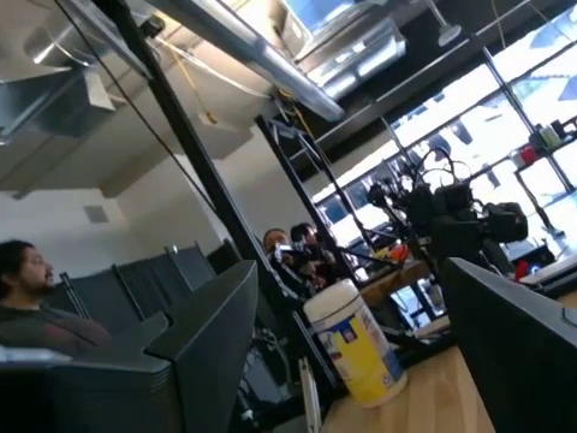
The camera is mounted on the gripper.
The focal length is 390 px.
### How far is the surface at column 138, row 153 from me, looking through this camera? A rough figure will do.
The surface at column 138, row 153 sits about 4.0 m away.

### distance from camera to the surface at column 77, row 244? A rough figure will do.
Approximately 3.7 m.

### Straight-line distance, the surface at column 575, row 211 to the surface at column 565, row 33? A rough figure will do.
roughly 1.9 m

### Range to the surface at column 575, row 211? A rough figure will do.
Looks like 3.7 m.

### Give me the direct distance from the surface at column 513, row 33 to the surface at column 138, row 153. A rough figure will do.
Looks like 4.2 m.

